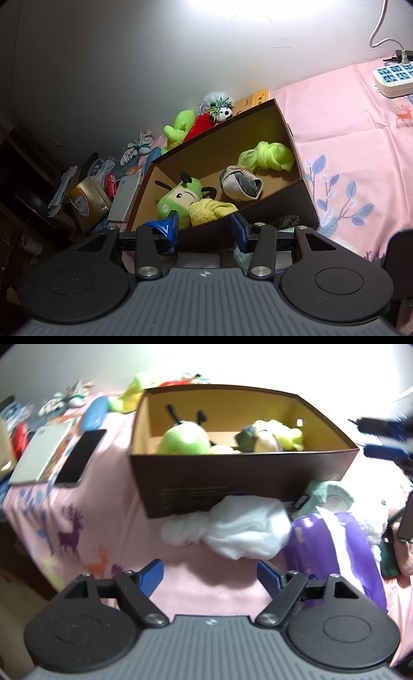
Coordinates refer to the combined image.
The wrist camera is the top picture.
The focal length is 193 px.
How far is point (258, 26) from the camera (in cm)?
42.4
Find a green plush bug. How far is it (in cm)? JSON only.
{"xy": [181, 196], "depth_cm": 37.9}
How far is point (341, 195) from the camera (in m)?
0.243
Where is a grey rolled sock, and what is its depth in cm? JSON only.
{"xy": [241, 183], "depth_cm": 32.1}
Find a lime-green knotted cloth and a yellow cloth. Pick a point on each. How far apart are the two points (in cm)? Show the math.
Lime-green knotted cloth: pixel (268, 156), depth ~ 34.5 cm
Yellow cloth: pixel (212, 209), depth ~ 34.5 cm
Difference in the image plane ~ 14.3 cm
Depth difference = 34.5 - 34.5 = 0.0 cm
Straight-line distance = sqrt(difference in the image plane**2 + depth difference**2) = sqrt(14.3**2 + 0.0**2) = 14.3 cm
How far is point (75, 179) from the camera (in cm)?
100.4
